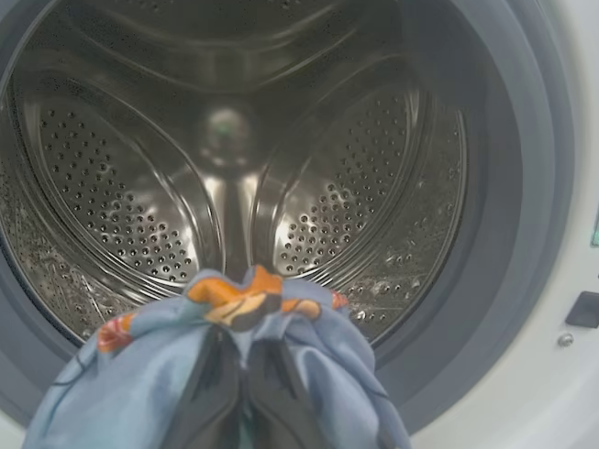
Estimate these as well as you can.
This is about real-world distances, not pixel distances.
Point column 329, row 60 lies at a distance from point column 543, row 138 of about 11.6 inches.
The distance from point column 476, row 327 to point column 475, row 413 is 2.6 inches.
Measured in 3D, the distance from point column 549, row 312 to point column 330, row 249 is 13.2 inches.
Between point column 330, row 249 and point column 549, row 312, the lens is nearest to point column 549, row 312.
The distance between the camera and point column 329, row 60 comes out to 18.4 inches.
